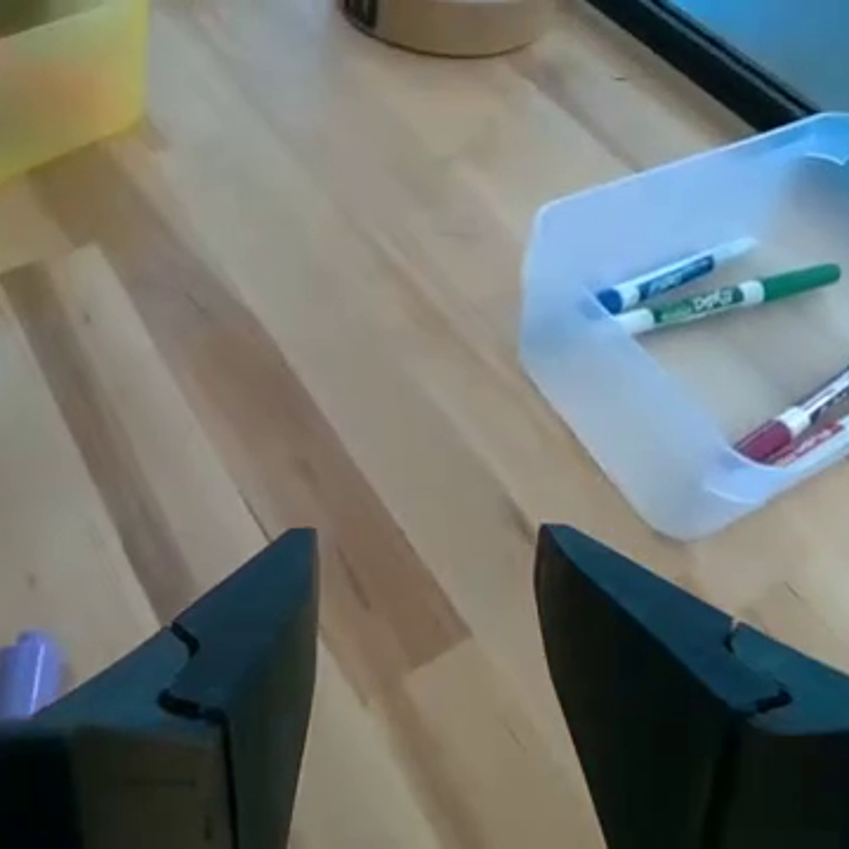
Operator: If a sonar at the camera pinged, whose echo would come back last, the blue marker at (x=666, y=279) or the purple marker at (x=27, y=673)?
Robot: The blue marker
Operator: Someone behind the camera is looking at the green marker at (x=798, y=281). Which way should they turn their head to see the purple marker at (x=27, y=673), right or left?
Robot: Left
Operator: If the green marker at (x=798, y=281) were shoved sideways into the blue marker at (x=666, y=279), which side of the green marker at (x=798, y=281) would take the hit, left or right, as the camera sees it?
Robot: Left
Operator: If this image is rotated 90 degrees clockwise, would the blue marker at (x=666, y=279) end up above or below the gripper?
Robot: Below
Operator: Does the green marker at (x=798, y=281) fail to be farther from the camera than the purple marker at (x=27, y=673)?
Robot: No
